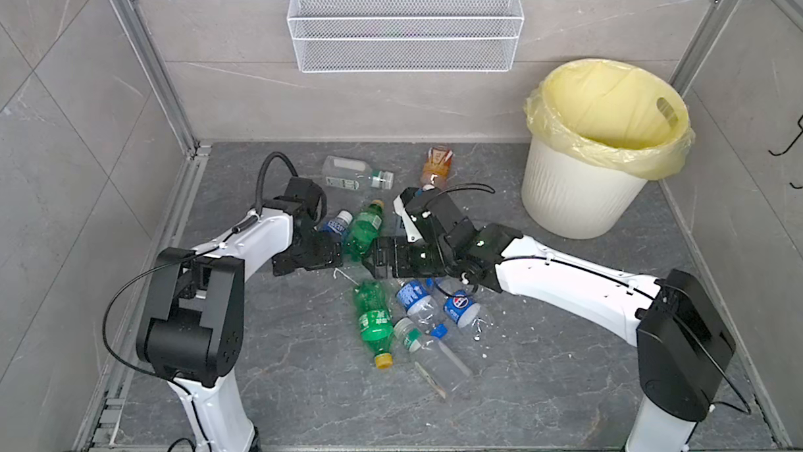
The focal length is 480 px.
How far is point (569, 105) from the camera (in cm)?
103.7
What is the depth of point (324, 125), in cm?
124.9
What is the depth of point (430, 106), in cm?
118.7
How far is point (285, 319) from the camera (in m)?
0.93
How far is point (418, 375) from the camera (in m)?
0.85
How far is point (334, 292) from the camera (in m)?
0.97
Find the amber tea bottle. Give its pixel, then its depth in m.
(438, 159), 1.122 m
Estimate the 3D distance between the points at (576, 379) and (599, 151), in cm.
40.8
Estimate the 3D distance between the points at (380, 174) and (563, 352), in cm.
52.9
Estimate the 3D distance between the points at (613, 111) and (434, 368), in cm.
63.9
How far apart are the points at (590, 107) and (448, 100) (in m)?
0.33
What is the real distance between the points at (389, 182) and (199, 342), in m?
0.66
